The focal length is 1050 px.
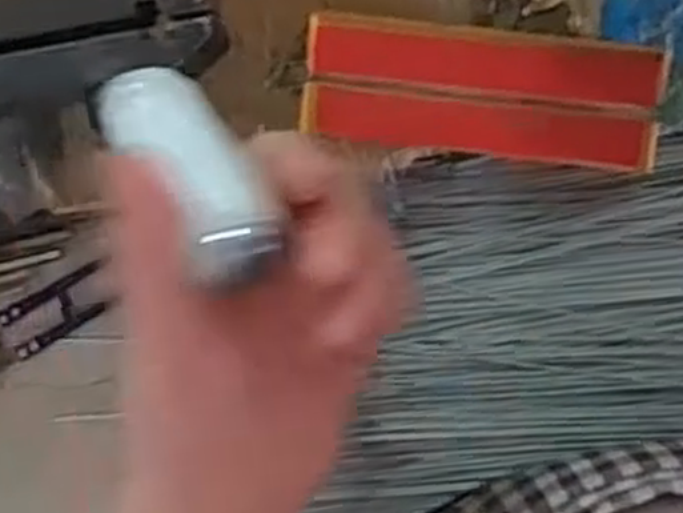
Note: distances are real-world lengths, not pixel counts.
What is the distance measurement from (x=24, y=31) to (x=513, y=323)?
23.7cm

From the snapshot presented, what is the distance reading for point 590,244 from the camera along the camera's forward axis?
464 millimetres

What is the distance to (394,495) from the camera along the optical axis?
1.599 feet

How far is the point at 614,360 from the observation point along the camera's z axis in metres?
0.465

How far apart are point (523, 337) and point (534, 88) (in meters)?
0.113

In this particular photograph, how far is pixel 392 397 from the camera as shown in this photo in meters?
0.479

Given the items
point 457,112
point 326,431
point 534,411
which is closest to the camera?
point 326,431

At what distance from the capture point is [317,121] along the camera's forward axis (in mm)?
428

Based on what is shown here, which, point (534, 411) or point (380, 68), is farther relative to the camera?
point (534, 411)

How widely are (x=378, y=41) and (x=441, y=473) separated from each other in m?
0.197

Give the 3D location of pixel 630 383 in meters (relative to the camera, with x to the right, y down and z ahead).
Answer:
(0.129, 0.056, 0.464)

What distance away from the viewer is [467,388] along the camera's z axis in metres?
0.478

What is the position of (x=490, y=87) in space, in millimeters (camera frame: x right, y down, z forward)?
(59, -66, 425)

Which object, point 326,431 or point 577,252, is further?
point 577,252

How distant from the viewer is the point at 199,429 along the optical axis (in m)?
0.302

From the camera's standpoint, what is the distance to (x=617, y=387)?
1.527ft

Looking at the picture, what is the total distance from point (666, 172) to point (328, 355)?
0.684 feet

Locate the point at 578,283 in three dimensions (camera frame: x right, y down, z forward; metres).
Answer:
(0.105, 0.012, 0.466)

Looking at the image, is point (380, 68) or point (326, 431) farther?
point (380, 68)

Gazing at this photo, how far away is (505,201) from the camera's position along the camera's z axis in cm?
46.5

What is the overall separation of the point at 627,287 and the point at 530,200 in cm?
5.8

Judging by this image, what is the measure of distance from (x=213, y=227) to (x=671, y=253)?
0.256 metres

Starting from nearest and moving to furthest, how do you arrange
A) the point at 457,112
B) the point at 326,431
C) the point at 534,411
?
the point at 326,431 → the point at 457,112 → the point at 534,411
